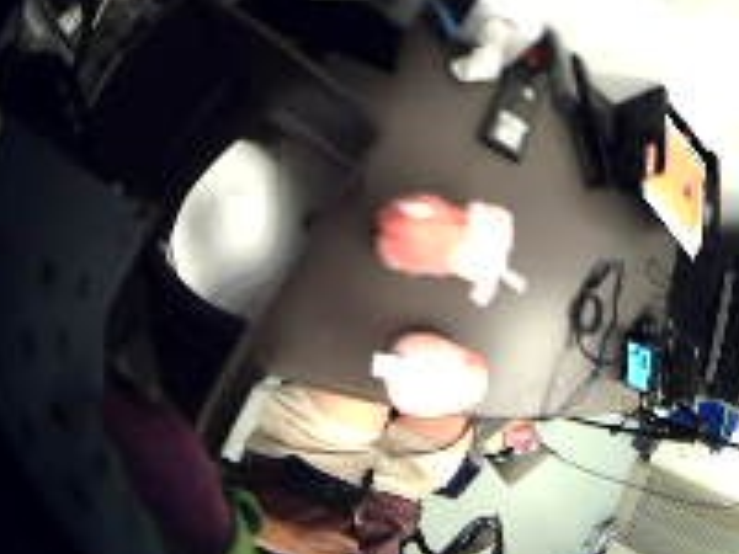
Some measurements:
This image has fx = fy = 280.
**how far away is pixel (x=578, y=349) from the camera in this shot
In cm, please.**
around 45.1 cm

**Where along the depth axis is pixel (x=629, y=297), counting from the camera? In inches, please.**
around 17.8 in

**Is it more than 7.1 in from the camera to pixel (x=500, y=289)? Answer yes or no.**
yes

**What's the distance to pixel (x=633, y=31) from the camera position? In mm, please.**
around 200 mm

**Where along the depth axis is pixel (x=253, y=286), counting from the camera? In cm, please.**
around 37.5 cm

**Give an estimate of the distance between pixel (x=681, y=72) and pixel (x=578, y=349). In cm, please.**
around 61.3 cm

